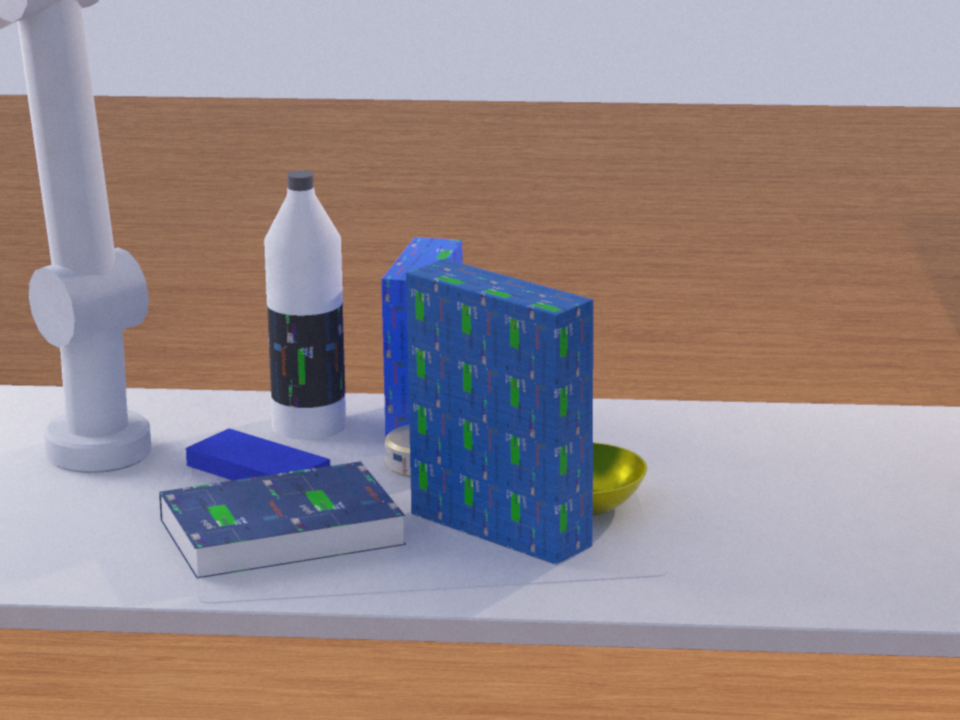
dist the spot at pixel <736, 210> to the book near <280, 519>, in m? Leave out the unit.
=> 3.83
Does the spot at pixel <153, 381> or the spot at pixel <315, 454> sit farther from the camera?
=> spot at pixel <153, 381>
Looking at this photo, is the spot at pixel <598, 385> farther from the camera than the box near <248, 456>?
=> Yes
